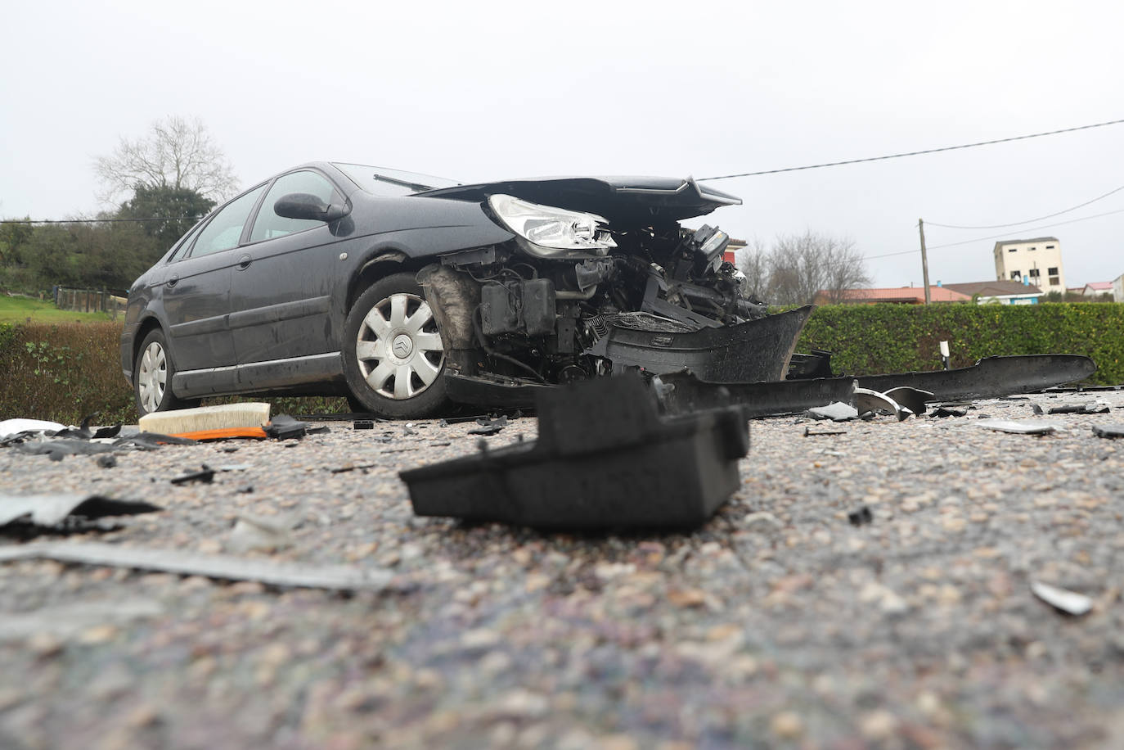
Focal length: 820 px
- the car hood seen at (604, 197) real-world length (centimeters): 143
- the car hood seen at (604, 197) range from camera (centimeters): 359
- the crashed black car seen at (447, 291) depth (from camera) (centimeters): 354
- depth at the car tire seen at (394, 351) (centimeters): 373
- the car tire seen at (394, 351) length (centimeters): 64
